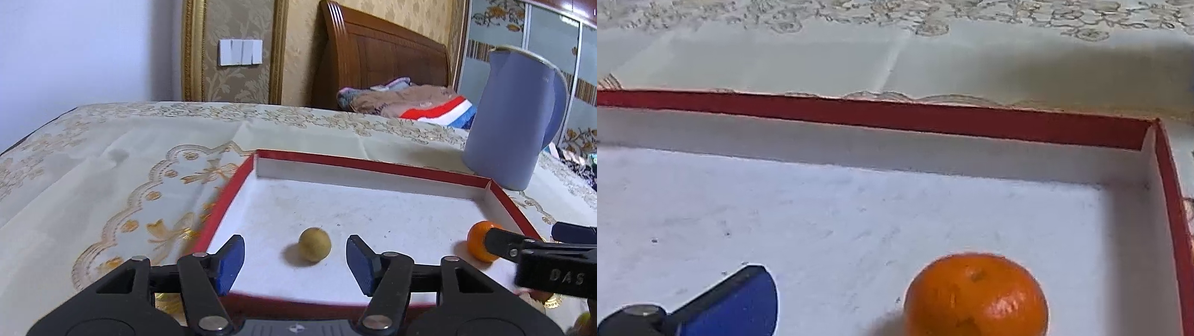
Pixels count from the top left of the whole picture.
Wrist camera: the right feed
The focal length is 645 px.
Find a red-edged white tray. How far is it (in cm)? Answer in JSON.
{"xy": [867, 112], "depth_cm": 29.5}
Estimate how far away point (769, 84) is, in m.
0.401
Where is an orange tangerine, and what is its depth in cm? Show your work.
Position in the image: (976, 318)
Endpoints: (904, 320), (1048, 320)
Size in pixels = 1048 - 904 = 144 px
Physical size ≈ 4.3 cm
Distance = focal length × physical size / size in pixels = 645 × 4.3 / 144 = 19.3 cm
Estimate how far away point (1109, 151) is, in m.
0.280
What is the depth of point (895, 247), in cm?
25.0
